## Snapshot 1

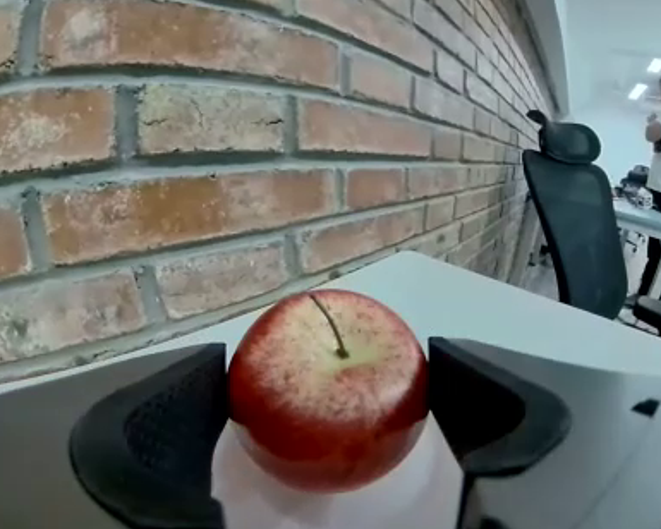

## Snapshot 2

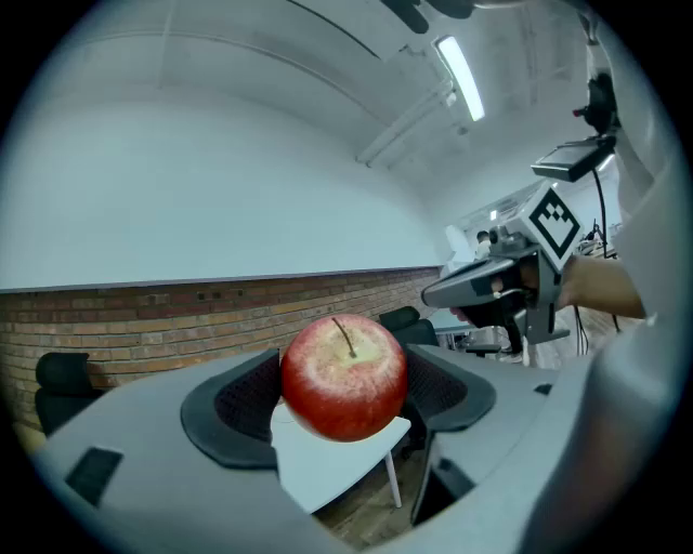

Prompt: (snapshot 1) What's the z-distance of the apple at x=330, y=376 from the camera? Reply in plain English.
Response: The depth of the apple at x=330, y=376 is 9 centimeters.

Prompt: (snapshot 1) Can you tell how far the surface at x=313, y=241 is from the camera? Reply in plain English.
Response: The estimated depth of the surface at x=313, y=241 from the camera is 24 centimeters.

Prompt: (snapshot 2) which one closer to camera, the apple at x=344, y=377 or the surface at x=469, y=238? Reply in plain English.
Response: From the camera's viewpoint, the closer of the apple at x=344, y=377 and the surface at x=469, y=238 is the apple at x=344, y=377.

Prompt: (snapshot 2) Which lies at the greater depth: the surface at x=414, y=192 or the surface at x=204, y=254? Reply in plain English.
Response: Of the pair the surface at x=414, y=192 and the surface at x=204, y=254, the one farther out is the surface at x=414, y=192.

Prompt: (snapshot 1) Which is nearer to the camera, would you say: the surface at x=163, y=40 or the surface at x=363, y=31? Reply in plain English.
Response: Comparing the surface at x=163, y=40 with the surface at x=363, y=31, the nearer to the camera is the surface at x=163, y=40.

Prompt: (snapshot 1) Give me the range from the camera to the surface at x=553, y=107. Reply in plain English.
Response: The range from the camera to the surface at x=553, y=107 is 157 centimeters.

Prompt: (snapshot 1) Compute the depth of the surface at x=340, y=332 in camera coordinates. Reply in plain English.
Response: The surface at x=340, y=332 appears at a camera distance of 10 centimeters.

